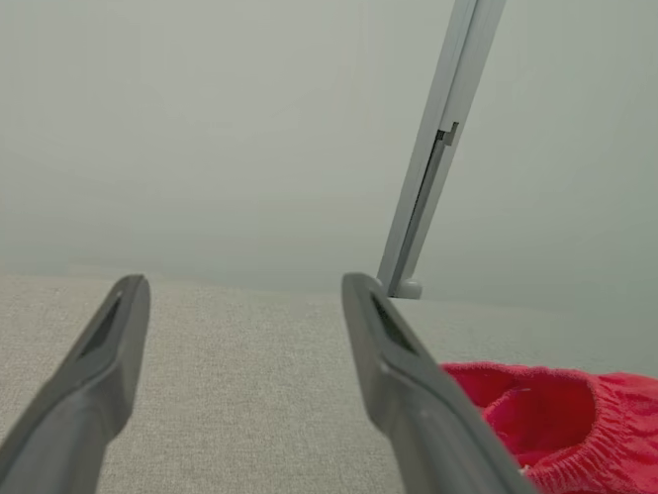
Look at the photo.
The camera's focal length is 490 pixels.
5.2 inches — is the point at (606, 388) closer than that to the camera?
No
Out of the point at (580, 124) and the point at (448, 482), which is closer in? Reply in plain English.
Comparing the point at (580, 124) and the point at (448, 482), the smaller distance from the camera belongs to the point at (448, 482).
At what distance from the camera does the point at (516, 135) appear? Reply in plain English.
The distance between the camera and the point at (516, 135) comes out to 30.1 inches.
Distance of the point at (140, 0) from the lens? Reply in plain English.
The distance between the lens and the point at (140, 0) is 21.9 inches.
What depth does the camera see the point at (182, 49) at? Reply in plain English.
In camera coordinates, the point at (182, 49) has a depth of 23.3 inches.
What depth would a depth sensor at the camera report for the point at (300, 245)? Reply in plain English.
The camera sees the point at (300, 245) at a depth of 29.8 inches.
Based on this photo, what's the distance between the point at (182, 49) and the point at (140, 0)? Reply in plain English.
Going straight from the point at (182, 49) to the point at (140, 0) covers 2.9 inches.
